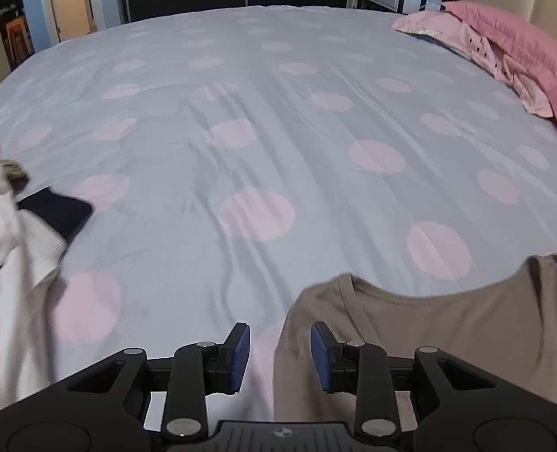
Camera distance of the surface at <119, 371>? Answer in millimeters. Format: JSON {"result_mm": 82}
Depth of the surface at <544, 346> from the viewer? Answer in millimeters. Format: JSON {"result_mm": 214}
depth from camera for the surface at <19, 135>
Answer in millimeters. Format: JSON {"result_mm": 449}
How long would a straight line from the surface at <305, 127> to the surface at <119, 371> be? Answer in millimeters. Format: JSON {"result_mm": 391}
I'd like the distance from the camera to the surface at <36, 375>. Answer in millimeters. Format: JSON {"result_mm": 158}
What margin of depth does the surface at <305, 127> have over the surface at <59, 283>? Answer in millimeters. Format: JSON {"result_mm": 179}
